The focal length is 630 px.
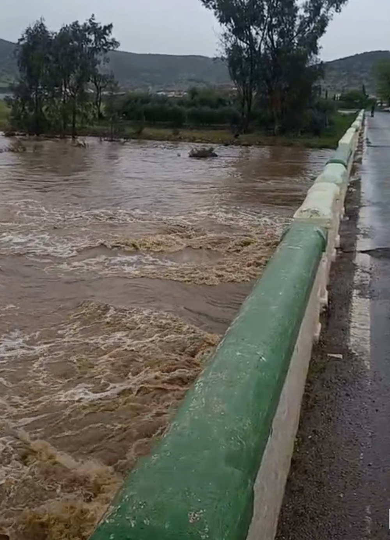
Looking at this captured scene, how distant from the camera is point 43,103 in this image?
132 ft

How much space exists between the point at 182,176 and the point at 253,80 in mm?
22840

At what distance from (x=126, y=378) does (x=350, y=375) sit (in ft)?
6.23

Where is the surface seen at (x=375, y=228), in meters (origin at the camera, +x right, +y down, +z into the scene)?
(2.50, -0.57, 8.78)

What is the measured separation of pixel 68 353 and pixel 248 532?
417 centimetres

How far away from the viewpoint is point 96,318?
21.1ft

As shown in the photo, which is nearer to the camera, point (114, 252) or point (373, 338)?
point (373, 338)

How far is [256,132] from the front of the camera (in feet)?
134

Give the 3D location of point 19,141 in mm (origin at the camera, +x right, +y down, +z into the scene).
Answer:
(-9401, -6902, 33938)

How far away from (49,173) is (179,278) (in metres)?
13.1

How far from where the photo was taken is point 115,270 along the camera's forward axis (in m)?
8.31

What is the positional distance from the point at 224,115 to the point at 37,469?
4312cm

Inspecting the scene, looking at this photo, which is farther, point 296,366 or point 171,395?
point 171,395

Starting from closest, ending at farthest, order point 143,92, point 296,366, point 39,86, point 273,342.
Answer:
point 273,342
point 296,366
point 39,86
point 143,92

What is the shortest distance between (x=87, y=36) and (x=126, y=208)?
3300 centimetres

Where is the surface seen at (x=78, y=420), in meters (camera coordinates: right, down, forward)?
(-0.82, 1.06, 4.46)

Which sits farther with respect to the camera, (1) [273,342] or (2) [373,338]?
(2) [373,338]

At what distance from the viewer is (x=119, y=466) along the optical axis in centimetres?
395

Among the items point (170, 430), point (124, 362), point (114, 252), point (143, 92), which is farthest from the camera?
point (143, 92)

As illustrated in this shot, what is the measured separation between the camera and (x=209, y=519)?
1336 millimetres

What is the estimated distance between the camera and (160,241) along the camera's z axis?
9.84 meters

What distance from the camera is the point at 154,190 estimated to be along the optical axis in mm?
16281

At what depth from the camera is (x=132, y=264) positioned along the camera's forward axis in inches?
338
